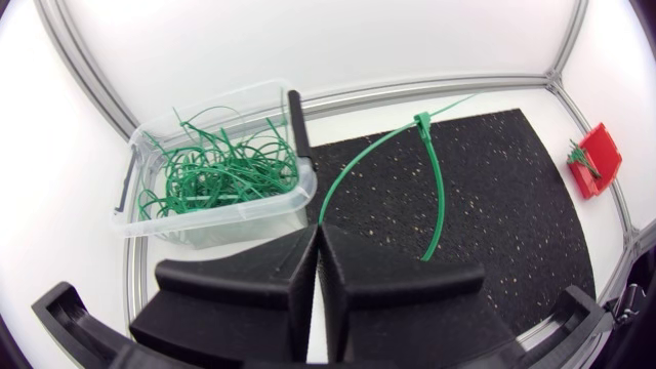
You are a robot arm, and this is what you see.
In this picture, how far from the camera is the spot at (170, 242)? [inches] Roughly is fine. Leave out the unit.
14

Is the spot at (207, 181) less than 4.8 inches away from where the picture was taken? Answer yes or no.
No

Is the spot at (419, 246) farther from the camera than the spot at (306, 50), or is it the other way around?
spot at (306, 50)

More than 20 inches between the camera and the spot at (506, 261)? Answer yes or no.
No

